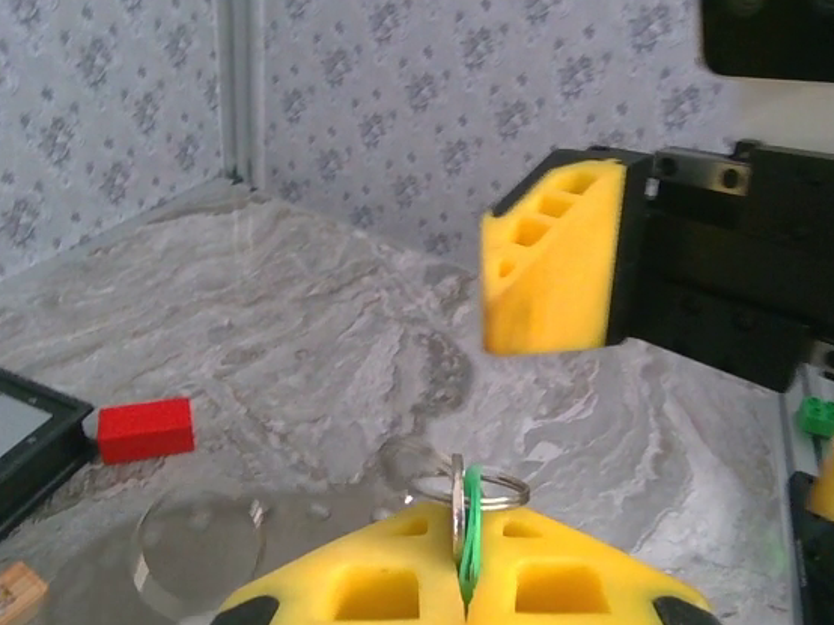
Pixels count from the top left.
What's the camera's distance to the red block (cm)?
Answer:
40.8 cm.
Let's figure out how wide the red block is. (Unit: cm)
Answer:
3.9 cm.
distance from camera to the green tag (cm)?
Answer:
6.8 cm.
